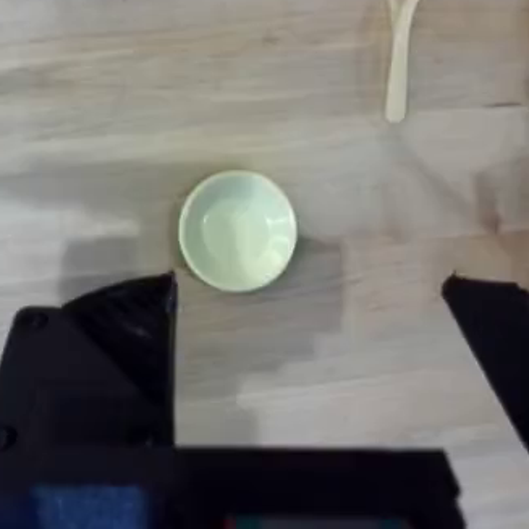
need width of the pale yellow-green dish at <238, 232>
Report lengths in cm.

Approximately 8.1 centimeters.

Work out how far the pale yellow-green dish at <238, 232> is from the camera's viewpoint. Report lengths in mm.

Approximately 398 millimeters.

